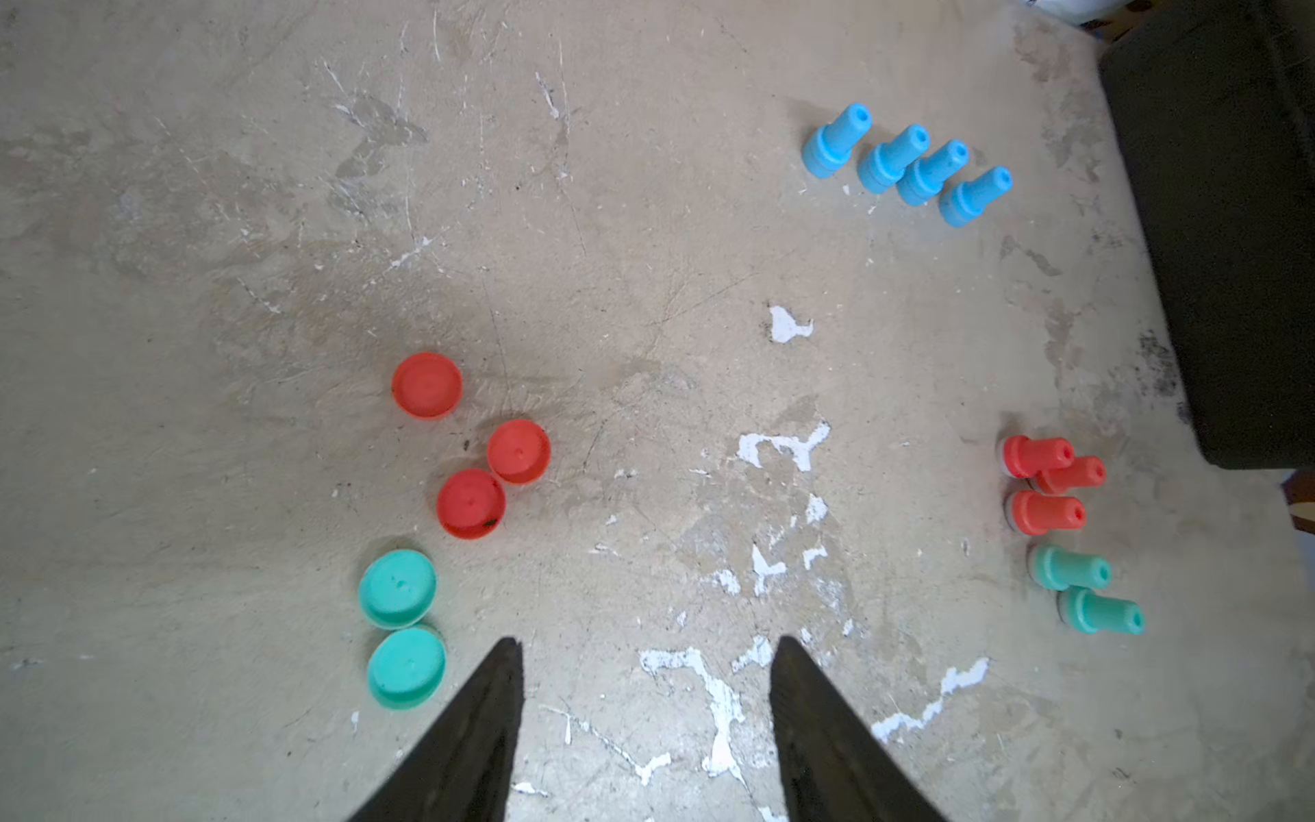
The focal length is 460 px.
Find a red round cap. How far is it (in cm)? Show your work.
Pixel: (472, 501)
Opposite edges: (437, 504), (505, 504)
Apparent span = 505 - 437 = 68 px
Physical span ≈ 2.6 cm
Distance from the camera = focal length * physical span / apparent span = 460 * 2.6 / 68 = 17.6 cm
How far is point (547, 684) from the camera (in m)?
0.19
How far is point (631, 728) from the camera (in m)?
0.20
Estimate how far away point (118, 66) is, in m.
0.18
